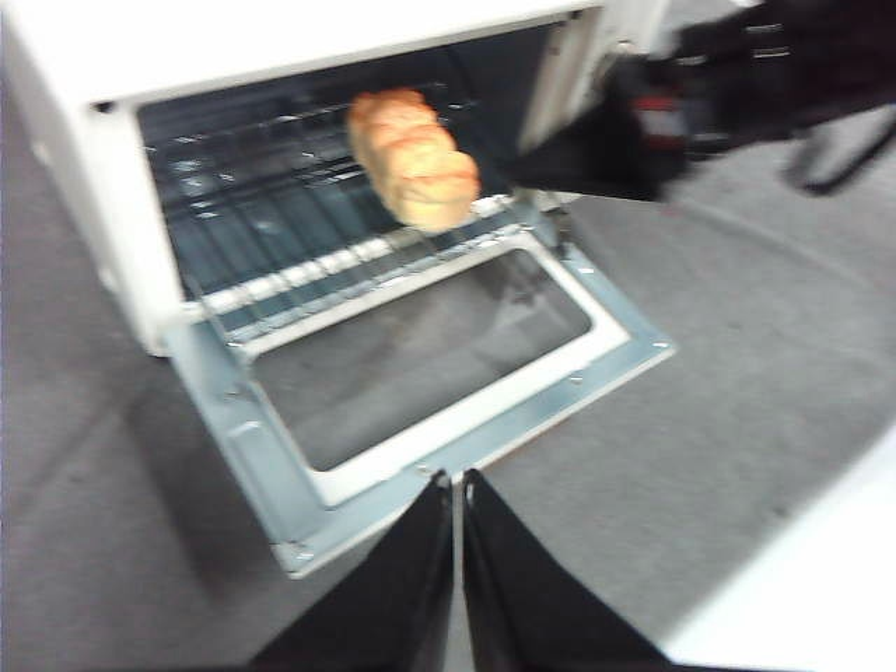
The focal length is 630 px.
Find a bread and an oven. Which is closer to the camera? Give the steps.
Bread: pixel (416, 157), depth ≈ 40.0 cm
Oven: pixel (282, 42), depth ≈ 27.6 cm
Depths: 27.6 < 40.0
Closer: oven
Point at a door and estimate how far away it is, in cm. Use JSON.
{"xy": [462, 406], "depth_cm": 38.2}
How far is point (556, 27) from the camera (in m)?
0.383
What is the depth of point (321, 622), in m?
0.073
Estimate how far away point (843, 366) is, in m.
0.524
